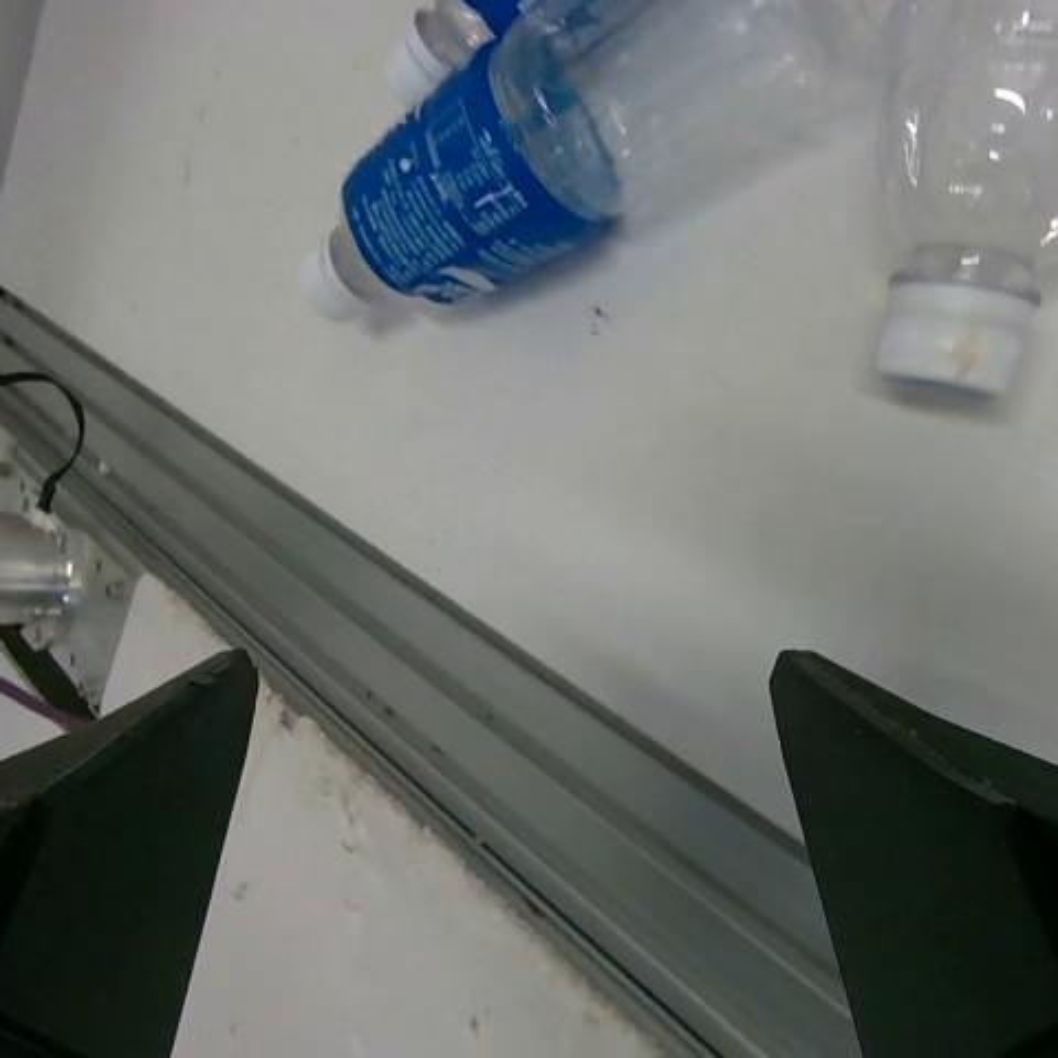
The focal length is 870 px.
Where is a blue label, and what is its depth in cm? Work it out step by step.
Position in the image: (450, 214)
Endpoints: (406, 119), (512, 279)
Apparent span = √((512 − 406)² + (279 − 119)²) = 192 px
Physical span ≈ 5.8 cm
Depth = focal length × physical span ÷ apparent span = 870 × 5.8 ÷ 192 = 26.3 cm
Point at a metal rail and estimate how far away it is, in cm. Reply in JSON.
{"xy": [660, 882], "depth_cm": 26.6}
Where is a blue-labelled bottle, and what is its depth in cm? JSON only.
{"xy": [607, 111], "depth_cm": 29.7}
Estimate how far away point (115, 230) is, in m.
0.518
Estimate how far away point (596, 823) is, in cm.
28.2
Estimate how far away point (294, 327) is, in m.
0.401
